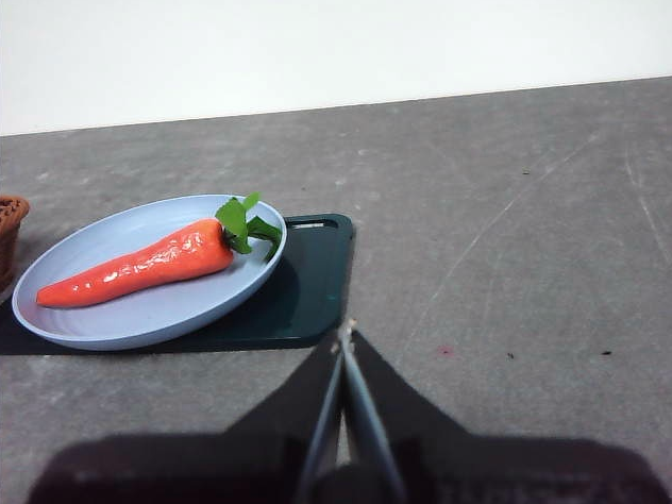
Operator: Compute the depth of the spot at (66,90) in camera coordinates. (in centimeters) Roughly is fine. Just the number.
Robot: 76
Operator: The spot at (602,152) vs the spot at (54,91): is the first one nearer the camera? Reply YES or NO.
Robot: YES
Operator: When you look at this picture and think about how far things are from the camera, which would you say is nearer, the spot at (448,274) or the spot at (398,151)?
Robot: spot at (448,274)
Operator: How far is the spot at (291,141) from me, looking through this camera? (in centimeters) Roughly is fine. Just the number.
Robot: 62
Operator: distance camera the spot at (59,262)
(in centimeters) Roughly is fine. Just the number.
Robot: 38
